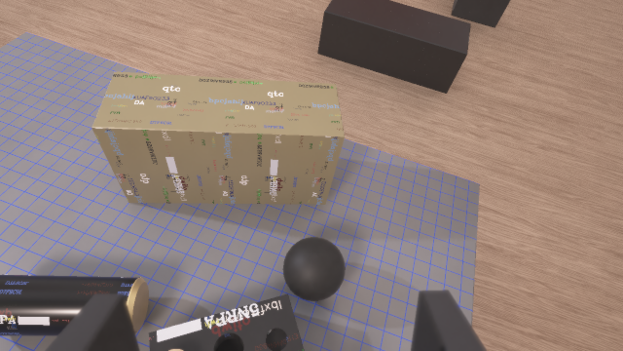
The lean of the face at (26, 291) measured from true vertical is 82 deg.
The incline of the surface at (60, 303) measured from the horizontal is 15 deg.
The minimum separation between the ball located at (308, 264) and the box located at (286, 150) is 69 millimeters.
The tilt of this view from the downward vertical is 38 deg.
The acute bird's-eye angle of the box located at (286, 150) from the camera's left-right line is 4 deg.
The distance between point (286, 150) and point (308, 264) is 121 millimeters.
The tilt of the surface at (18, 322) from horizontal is 51 deg.
